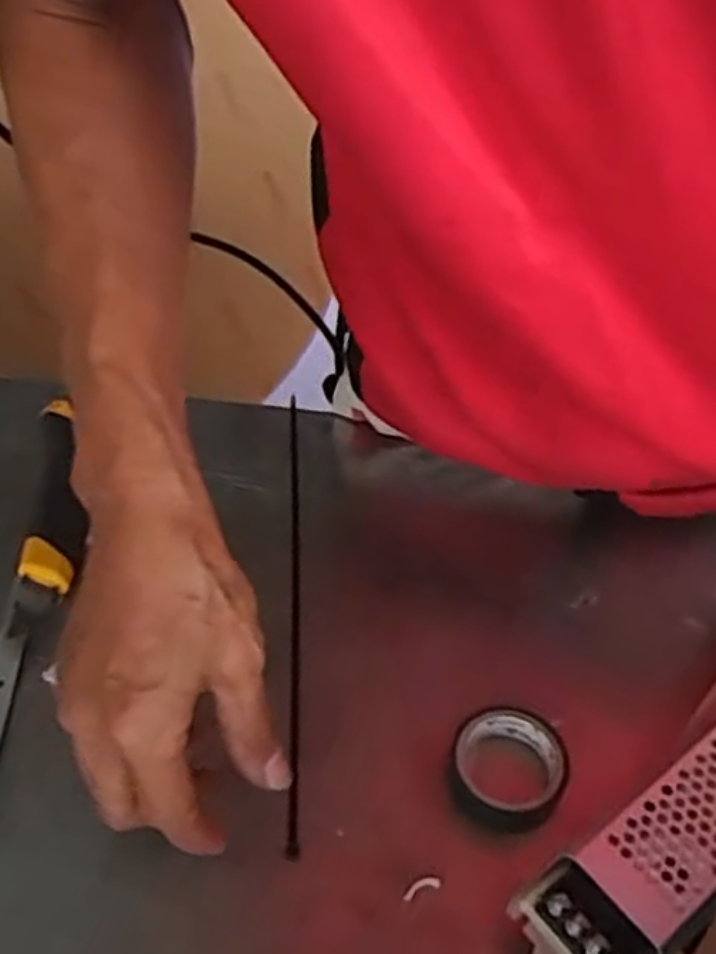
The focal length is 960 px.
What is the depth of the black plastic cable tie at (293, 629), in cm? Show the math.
Edges: (293, 401), (290, 859)
Real size ≈ 24.8 cm
Apparent size = √((293 − 290)² + (859 − 401)²) = 458 px
Depth = focal length × real size / apparent size = 960 × 24.8 / 458 = 52.0 cm
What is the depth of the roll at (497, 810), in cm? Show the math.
Edges: (508, 706), (508, 833)
Real size ≈ 5.8 cm
Apparent size = 833 − 706 = 127 px
Depth = focal length × real size / apparent size = 960 × 5.8 / 127 = 43.8 cm
